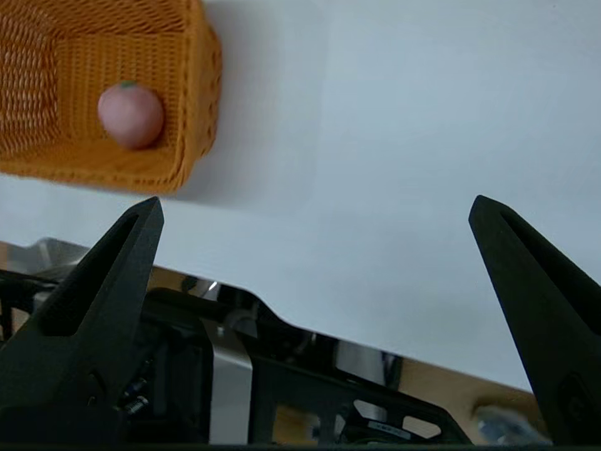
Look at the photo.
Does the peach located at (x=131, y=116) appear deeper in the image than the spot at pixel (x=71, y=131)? no
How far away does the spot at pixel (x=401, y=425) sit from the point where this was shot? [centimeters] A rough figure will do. 38cm
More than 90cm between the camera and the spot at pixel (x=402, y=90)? no
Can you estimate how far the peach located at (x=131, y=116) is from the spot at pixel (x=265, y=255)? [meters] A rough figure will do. 0.20m
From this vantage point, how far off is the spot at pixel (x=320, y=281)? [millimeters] 414mm
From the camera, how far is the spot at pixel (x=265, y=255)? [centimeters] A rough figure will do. 43cm
